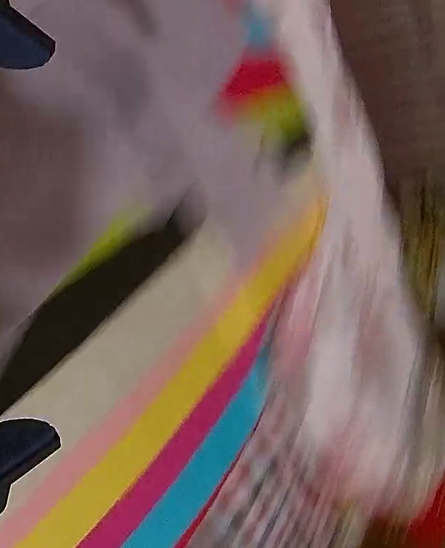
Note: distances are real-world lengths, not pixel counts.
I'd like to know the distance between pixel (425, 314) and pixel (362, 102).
Around 1.07 meters
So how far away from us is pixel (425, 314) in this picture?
Around 2.03 meters
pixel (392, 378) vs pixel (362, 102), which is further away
Pixel (362, 102)
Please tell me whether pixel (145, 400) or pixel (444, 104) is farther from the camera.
Pixel (444, 104)
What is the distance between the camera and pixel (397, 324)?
Around 1.37 meters
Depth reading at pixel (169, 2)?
Around 0.38 meters
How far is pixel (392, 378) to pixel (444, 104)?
Around 1.36 meters
